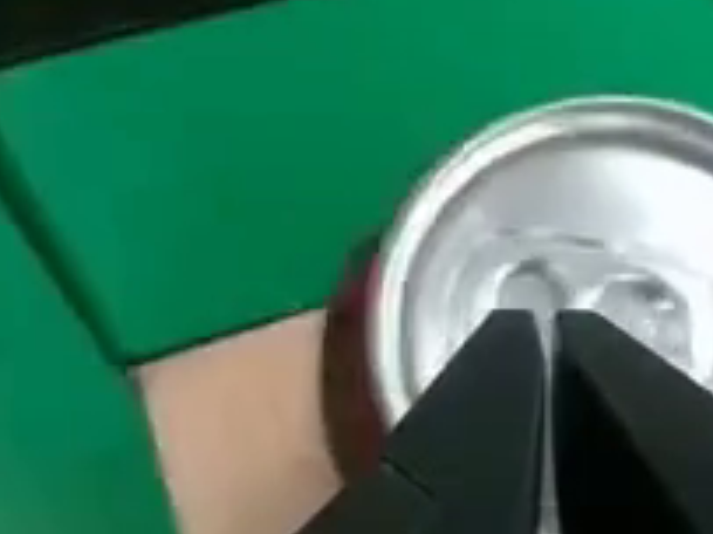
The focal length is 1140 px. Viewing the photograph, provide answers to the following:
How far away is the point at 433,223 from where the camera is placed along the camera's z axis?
12.1 centimetres

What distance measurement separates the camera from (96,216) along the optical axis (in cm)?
30.3

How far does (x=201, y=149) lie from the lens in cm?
31.0

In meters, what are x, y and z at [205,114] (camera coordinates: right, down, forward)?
(-0.040, -0.042, 0.313)

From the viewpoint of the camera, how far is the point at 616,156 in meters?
0.126

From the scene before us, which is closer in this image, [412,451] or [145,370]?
[412,451]

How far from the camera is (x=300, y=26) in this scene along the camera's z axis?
0.322 m

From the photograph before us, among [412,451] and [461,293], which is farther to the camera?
[461,293]

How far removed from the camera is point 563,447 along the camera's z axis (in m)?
0.094

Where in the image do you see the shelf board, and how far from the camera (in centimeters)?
(247, 440), 23.7 centimeters

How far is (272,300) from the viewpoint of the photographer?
29.6cm

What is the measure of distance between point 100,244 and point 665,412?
23.7 centimetres

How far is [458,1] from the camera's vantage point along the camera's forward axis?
1.069 feet

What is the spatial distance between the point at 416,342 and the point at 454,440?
1.61 inches

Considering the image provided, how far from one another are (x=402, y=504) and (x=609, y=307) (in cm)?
5.7

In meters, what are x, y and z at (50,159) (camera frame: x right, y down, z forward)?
(-0.080, -0.029, 0.308)

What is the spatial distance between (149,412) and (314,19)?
0.134m

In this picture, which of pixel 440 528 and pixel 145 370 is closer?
pixel 440 528
